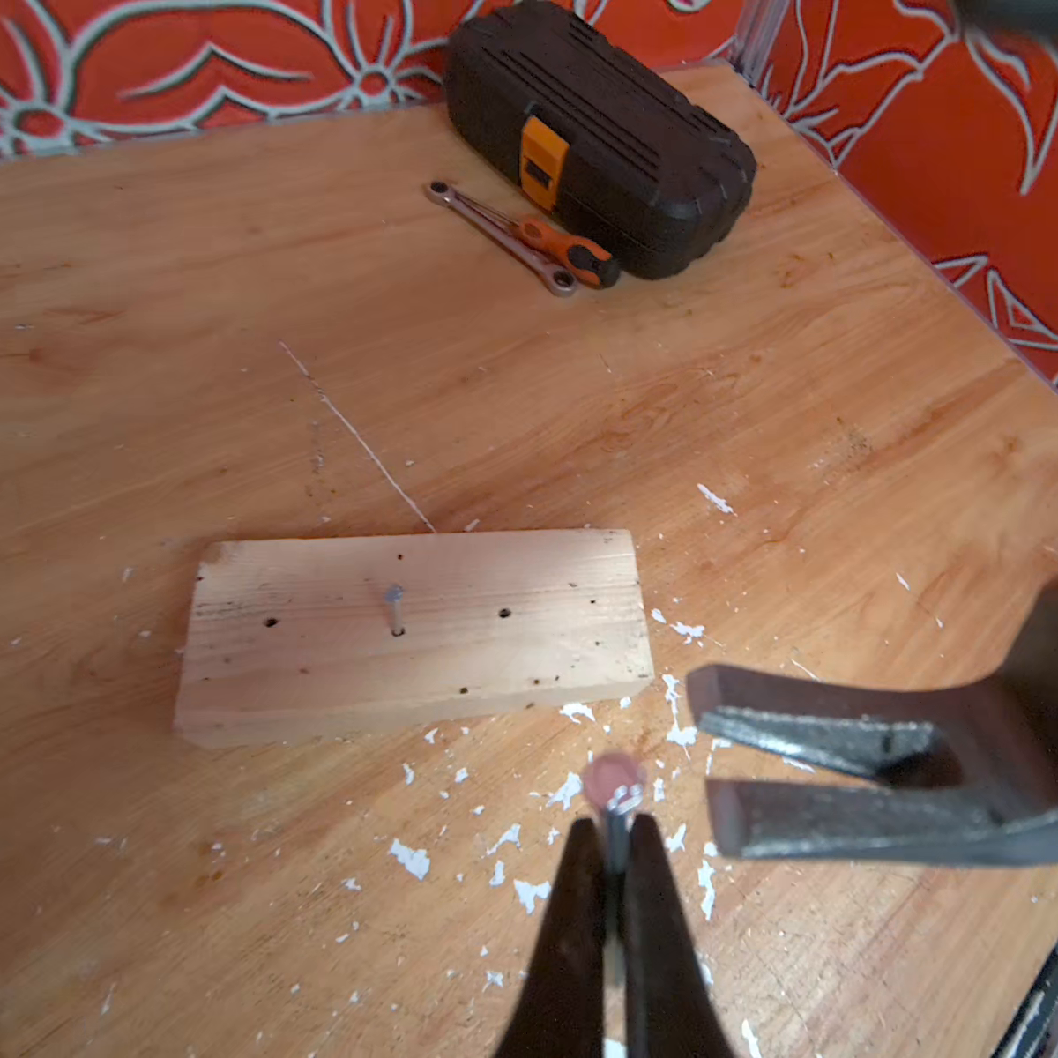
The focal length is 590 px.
Of the pale wooden block @ (522, 607) and the black tool case, the one nearer the lens is the pale wooden block.
The pale wooden block @ (522, 607) has a width of 83 mm.
The true length of the pale wooden block @ (522, 607), not its pixel size, is 202 mm.
Judging by eye, the orange-handled screwdriver is 452 mm from the camera.
The image puts the wrench @ (440, 192) at a depth of 471 mm.
